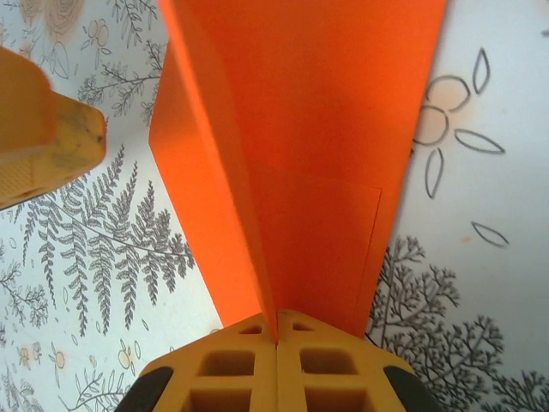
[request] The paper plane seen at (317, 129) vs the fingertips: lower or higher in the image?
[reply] Higher
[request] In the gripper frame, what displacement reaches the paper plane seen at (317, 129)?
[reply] Right by 11mm, up by 50mm, forward by 22mm
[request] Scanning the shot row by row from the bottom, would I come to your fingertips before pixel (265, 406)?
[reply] Nope
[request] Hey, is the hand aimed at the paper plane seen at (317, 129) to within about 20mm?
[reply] Nope
